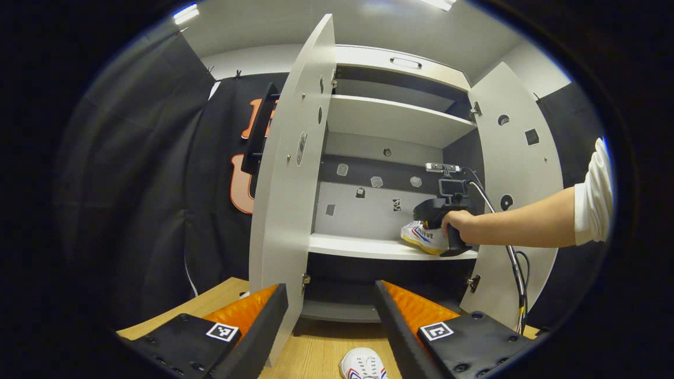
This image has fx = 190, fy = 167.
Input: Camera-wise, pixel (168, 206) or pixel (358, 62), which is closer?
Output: pixel (358, 62)
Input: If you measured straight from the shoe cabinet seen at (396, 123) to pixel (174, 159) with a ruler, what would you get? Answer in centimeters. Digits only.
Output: 97.1
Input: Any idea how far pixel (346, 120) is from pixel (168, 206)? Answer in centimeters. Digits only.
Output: 85.3
